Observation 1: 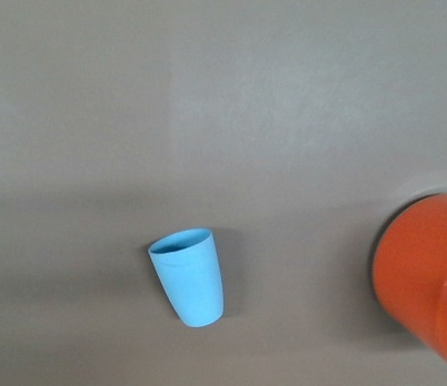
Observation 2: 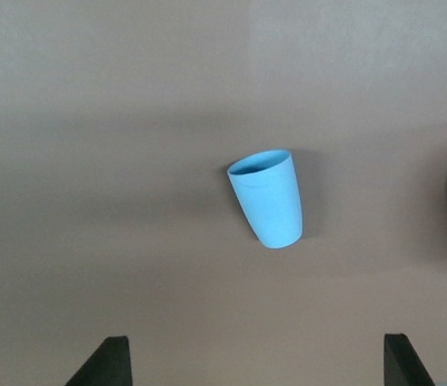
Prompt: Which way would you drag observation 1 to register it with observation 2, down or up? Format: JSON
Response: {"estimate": "up"}

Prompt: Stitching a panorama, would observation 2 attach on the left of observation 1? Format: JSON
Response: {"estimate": "yes"}

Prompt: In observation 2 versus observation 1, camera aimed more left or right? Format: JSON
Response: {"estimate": "left"}

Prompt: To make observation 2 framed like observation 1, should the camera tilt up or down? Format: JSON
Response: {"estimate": "up"}

